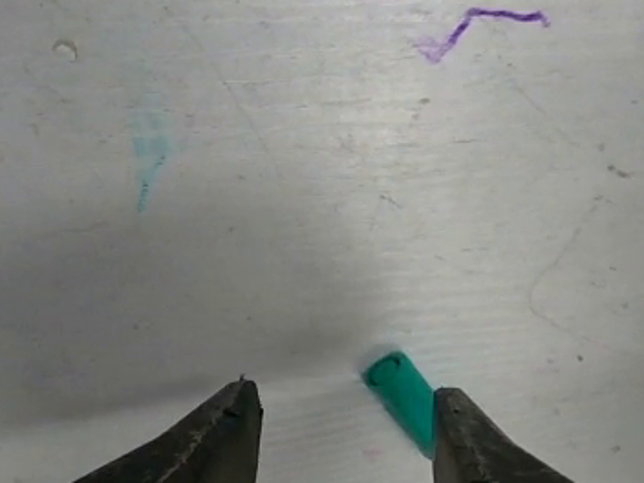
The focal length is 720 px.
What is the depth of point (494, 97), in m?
0.153
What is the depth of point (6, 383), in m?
0.157
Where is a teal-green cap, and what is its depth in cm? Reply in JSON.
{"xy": [392, 377], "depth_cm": 17.5}
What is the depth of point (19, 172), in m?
0.137
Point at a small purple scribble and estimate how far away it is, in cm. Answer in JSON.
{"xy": [432, 50], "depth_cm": 14.5}
